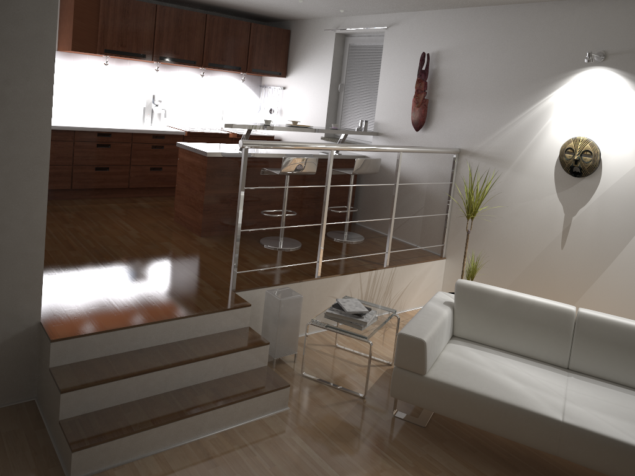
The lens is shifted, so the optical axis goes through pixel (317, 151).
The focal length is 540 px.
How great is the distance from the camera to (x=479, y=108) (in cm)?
491

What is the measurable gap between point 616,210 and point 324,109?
3.55 m

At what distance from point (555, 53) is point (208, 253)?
3.26m

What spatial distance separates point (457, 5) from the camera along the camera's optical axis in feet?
16.4

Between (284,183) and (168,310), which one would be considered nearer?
(168,310)

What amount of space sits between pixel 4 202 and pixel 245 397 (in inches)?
65.2

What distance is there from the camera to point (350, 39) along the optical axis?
6524 mm

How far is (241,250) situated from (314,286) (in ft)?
2.70

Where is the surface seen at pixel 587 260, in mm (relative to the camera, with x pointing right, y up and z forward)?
(2048, -826, 4117)

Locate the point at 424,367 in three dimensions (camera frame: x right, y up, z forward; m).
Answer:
(0.59, -1.19, 3.00)

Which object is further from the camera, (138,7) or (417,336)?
(138,7)

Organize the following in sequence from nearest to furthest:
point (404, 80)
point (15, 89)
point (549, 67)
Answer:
point (15, 89)
point (549, 67)
point (404, 80)

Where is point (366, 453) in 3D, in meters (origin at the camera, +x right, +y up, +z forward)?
(0.26, -1.60, 2.87)

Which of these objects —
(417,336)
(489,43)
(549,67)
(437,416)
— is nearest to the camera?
(417,336)

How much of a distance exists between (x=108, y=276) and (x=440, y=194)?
10.00 ft

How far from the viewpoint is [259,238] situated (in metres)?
5.14

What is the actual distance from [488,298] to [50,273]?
9.62ft

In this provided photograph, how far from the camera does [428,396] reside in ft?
9.81

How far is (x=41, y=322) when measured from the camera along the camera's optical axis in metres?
2.99

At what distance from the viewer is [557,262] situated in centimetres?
430

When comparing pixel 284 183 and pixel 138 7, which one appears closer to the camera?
pixel 284 183

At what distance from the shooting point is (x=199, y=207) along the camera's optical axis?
5.00m

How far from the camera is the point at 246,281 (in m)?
3.97
